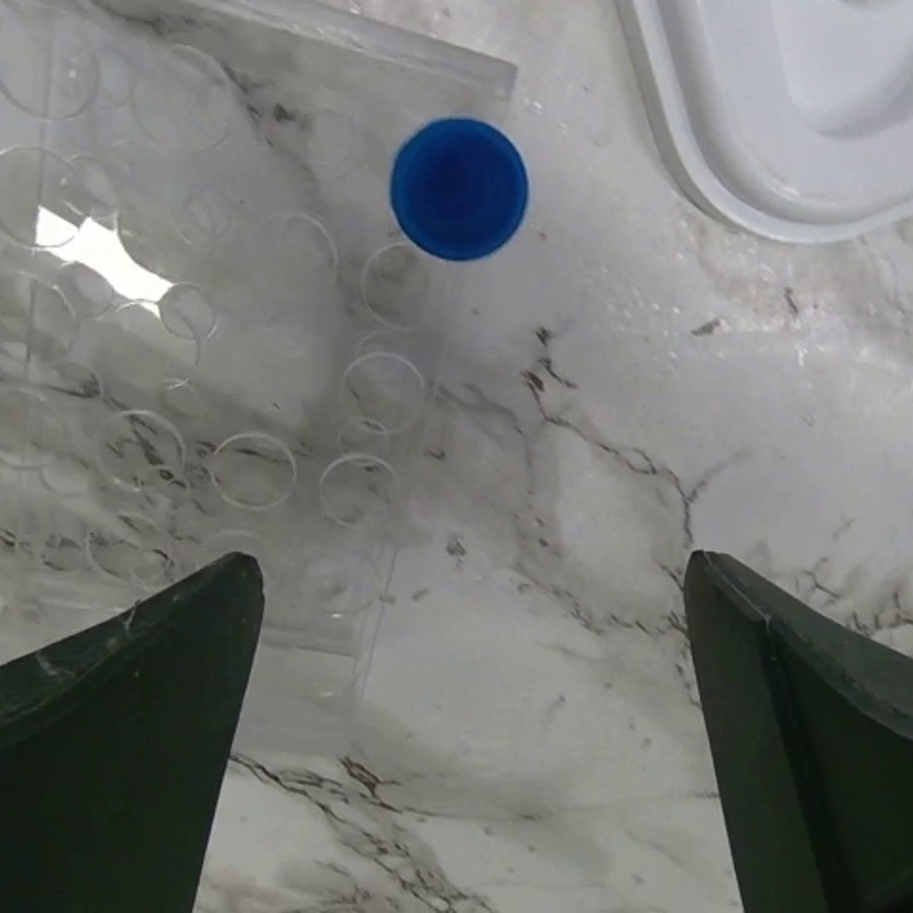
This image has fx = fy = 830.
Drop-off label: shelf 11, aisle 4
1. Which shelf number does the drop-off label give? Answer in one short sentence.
The label gives shelf 11.
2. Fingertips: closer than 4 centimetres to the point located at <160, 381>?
No
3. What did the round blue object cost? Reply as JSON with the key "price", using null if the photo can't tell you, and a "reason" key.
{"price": null, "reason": "The photo doesn't show what it cost."}
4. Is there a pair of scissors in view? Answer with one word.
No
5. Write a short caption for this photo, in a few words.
Gripper above a marbled surface
